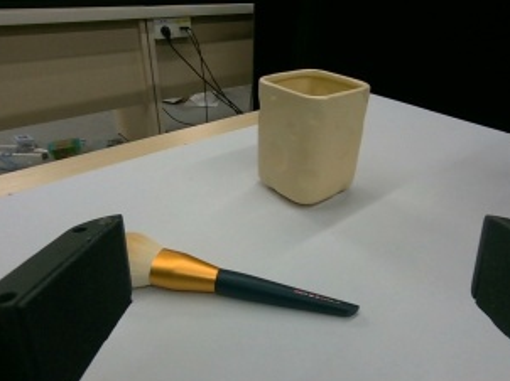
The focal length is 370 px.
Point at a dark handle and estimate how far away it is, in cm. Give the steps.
Pixel: (238, 285)
Edge pixels: (216, 280), (353, 314)
Size in pixels = sqrt((353 - 216)^2 + (314 - 280)^2) = 141 px
Actual size: about 9.4 cm
Depth = focal length * actual size / size in pixels = 370 * 9.4 / 141 = 24.7 cm
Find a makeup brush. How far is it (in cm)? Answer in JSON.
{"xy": [166, 268], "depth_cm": 24.8}
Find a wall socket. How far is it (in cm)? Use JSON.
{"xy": [178, 22], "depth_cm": 146.0}
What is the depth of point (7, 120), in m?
1.297
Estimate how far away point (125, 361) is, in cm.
20.9
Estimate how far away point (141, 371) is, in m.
0.204
